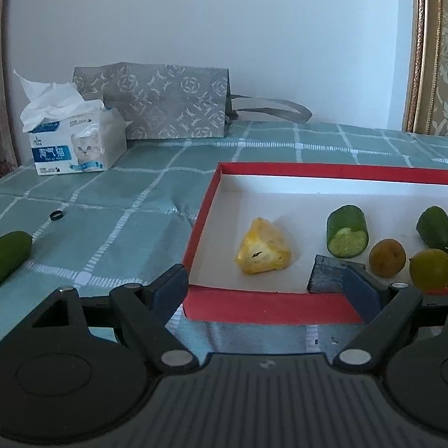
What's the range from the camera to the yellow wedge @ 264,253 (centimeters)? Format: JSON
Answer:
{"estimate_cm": 21}
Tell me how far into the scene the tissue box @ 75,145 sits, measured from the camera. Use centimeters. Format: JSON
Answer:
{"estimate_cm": 35}
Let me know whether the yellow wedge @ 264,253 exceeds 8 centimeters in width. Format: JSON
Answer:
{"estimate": false}
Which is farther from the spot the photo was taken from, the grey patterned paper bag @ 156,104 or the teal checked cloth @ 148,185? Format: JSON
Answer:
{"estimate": "grey patterned paper bag"}
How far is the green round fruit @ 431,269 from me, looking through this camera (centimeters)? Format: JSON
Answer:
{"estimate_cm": 19}
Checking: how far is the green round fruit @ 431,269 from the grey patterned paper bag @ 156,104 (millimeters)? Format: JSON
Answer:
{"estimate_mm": 458}
